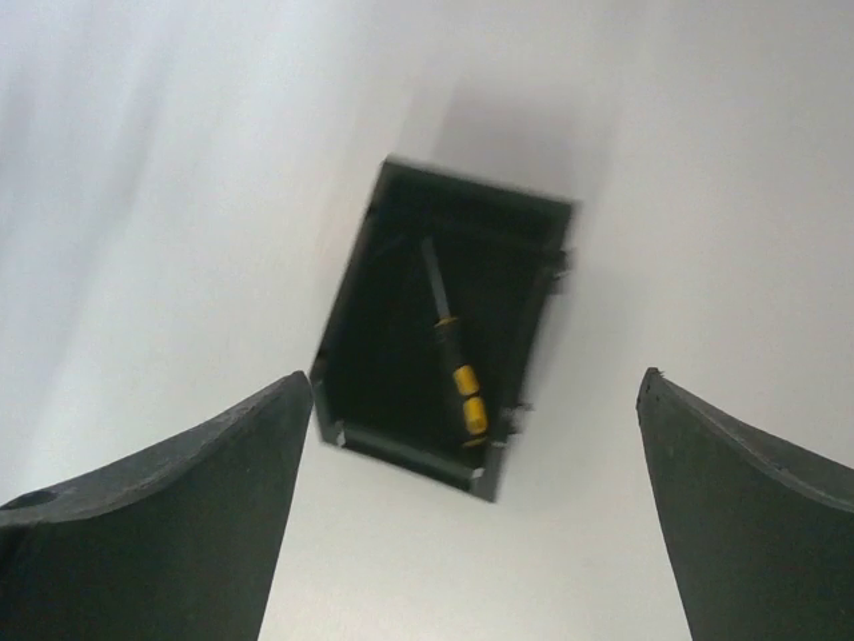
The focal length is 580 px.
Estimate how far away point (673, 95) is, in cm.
40.1
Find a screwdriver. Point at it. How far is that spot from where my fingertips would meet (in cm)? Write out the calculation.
Where the fingertips would meet: pixel (473, 386), depth ≈ 14.9 cm
Screwdriver: pixel (465, 401), depth ≈ 37.8 cm
Forward = object depth − fingertip depth = 37.8 − 14.9 = 22.9 cm
Right of the fingertips ≈ -0.8 cm
Down from the fingertips ≈ 3.6 cm
Straight-line distance = √(forward² + right² + down²) = √(22.9² + (-0.8)² + 3.6²) = 23.2 cm
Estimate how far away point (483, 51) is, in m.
0.428
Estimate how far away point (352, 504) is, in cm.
39.6
